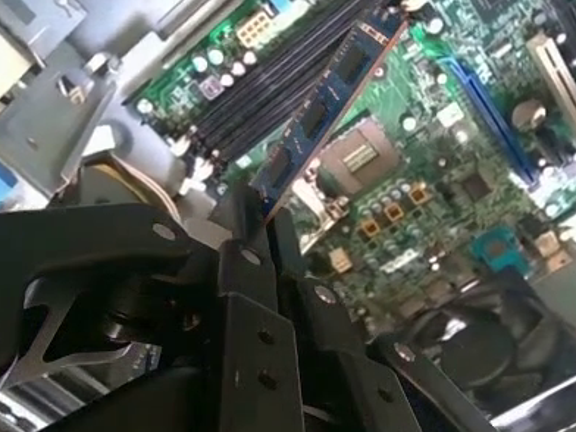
- How far away does point (x=188, y=293) sit from the point where this was shot?
A. 0.107 m B. 0.061 m
- A
- How far away does point (x=266, y=216) sit from the point where this was shot?
A. 0.036 m B. 0.072 m C. 0.145 m D. 0.291 m
- C
- How far away does the ram seen at (x=335, y=99) sit from the point where this was shot?
A. 0.093 m B. 0.140 m
- B
- How far away does point (x=181, y=203) sit from the point where this was shot?
A. 0.383 m B. 0.600 m
- A
- How far away does point (x=234, y=422) sit from the point where this was shot?
A. 0.042 m B. 0.069 m C. 0.026 m D. 0.016 m
- B
- How far away does point (x=475, y=312) sit from the point where this was shot?
A. 0.203 m B. 1.091 m C. 0.623 m D. 0.355 m
- D
